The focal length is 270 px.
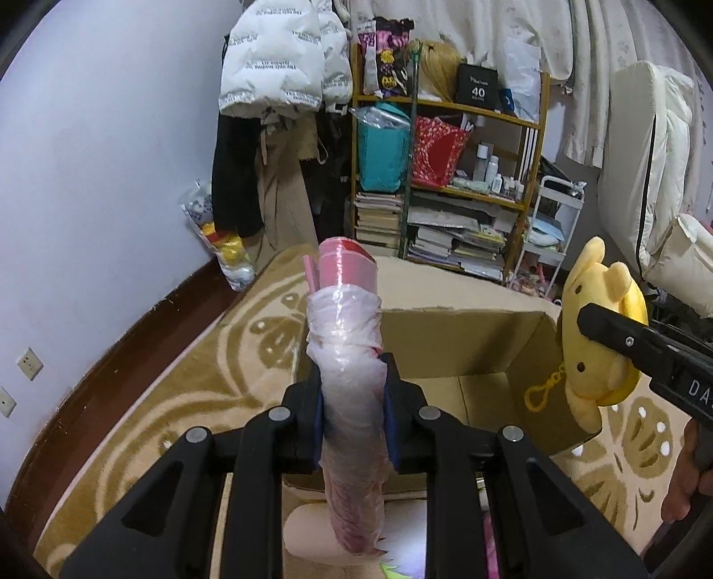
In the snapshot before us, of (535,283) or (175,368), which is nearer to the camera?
(175,368)

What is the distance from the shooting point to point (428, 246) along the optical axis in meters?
1.092

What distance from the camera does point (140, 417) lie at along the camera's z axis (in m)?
0.248

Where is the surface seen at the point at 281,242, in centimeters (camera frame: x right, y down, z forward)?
(-29.0, -20.0, 109.4)

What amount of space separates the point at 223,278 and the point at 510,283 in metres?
1.314

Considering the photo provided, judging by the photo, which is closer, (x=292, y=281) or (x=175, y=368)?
(x=175, y=368)

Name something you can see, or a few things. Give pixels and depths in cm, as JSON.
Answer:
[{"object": "open cardboard box", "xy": [463, 337], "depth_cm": 25.6}]

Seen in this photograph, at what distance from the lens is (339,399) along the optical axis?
0.097 m

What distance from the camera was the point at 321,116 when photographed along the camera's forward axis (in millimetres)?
942

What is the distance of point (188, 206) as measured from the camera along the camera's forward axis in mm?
861

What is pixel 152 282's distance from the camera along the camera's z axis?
0.881 m

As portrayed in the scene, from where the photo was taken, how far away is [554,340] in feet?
0.709

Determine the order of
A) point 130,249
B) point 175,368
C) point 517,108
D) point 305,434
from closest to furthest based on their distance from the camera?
point 305,434 < point 175,368 < point 517,108 < point 130,249

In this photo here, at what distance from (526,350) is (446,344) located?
103 mm

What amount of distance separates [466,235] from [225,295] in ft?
3.556

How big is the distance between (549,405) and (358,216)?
3.169 ft

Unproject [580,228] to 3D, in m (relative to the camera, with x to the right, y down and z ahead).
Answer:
(1.149, -0.315, 1.004)

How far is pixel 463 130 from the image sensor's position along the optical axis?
2.579 ft
